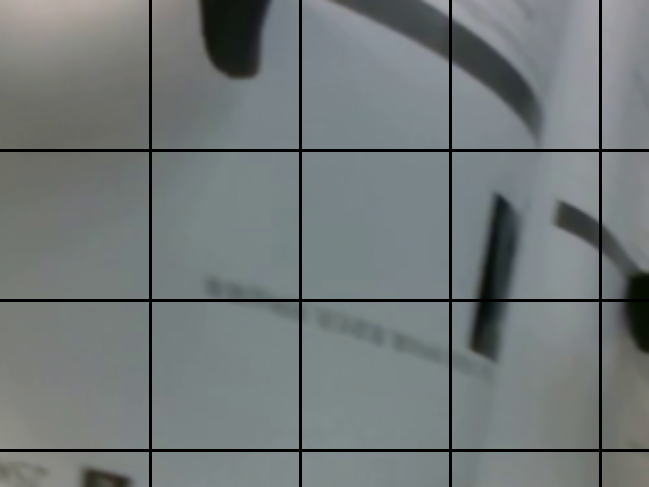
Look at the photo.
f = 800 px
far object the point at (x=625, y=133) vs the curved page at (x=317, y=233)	The point at (x=625, y=133).
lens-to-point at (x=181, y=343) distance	15.9 cm.
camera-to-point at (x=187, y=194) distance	15.9 cm.
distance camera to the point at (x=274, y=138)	16.9 cm.
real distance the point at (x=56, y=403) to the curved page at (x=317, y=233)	6.3 cm.
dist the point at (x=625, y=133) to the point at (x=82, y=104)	17.1 cm.
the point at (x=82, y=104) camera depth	15.0 cm.
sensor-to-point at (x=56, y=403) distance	14.7 cm.
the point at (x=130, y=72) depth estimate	15.4 cm.
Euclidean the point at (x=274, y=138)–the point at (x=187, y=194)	2.3 cm.
